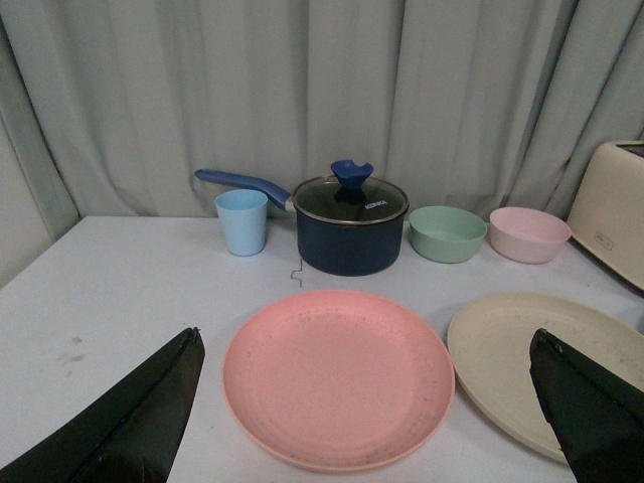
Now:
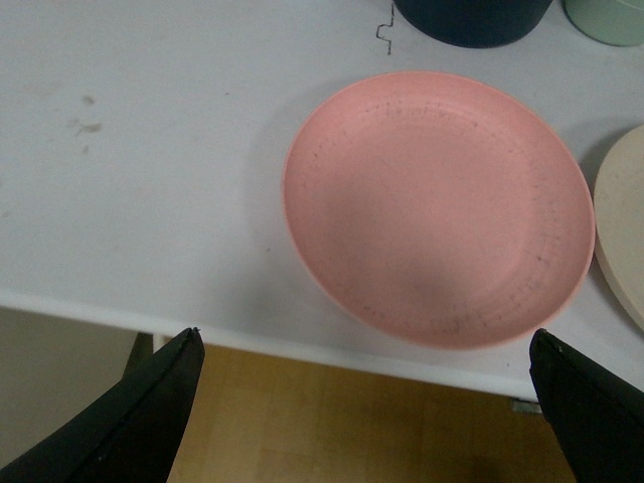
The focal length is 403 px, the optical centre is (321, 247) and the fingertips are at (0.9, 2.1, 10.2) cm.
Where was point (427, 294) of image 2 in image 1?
[342, 439]
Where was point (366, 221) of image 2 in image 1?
[290, 393]
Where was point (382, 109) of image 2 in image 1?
[297, 318]
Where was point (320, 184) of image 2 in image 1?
[253, 372]
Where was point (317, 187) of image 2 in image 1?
[250, 375]
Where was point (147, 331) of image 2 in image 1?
out of view
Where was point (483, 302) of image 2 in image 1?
[388, 439]
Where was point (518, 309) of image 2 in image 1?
[414, 437]
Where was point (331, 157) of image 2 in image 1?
[261, 353]
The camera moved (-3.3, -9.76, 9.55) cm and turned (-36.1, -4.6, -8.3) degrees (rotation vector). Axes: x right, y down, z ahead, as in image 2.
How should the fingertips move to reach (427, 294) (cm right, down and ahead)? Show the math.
Same point in image 1: (342, 439)
Lens distortion: small
Without the rotation = (342, 439) rotated by (36.1, 4.6, 8.3) degrees = (365, 176)
Parallax in y = 176 − 294 = -118 px
Pixels from centre = 176 − 247 = -71 px
Depth = (focal length × move down − pixels from centre × move ahead) ÷ parallax = (403 × (-9.76) − (-71) × 9.55) ÷ (-118) = (-3933.28 − (-678.05)) ÷ (-118) = -3255.23 ÷ (-118) = 27.6 cm
Right of the camera = (x − centre x) × depth ÷ focal length = (427 − 321) × 27.6 ÷ 403 = 7.3 cm
Down from the camera = (y − centre y) × depth ÷ focal length = (294 − 247) × 27.6 ÷ 403 = 3.2 cm
From the fingertips = (right, down, depth) − fingertips = (7.3, 3.2, 27.6) − (0.9, 2.1, 10.2) = (6.4, 1.1, 17.4) cm
If I closed now, would that point be between the fingertips? no
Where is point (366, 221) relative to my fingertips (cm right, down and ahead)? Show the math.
Same point in image 1: (290, 393)
Lens distortion: small
Without the rotation = (290, 393) rotated by (36.1, 4.6, 8.3) degrees = (322, 127)
Parallax in y = 127 − 221 = -94 px
Pixels from centre = 127 − 247 = -120 px
Depth = (focal length × move down − pixels from centre × move ahead) ÷ parallax = (403 × (-9.76) − (-120) × 9.55) ÷ (-94) = (-3933.28 − (-1146)) ÷ (-94) = -2787.28 ÷ (-94) = 29.7 cm
Right of the camera = (x − centre x) × depth ÷ focal length = (366 − 321) × 29.7 ÷ 403 = 3.3 cm
Down from the camera = (y − centre y) × depth ÷ focal length = (221 − 247) × 29.7 ÷ 403 = -1.9 cm
From the fingertips = (right, down, depth) − fingertips = (3.3, -1.9, 29.7) − (0.9, 2.1, 10.2) = (2.4, -4.0, 19.5) cm
If I closed now, would that point be between the fingertips? no
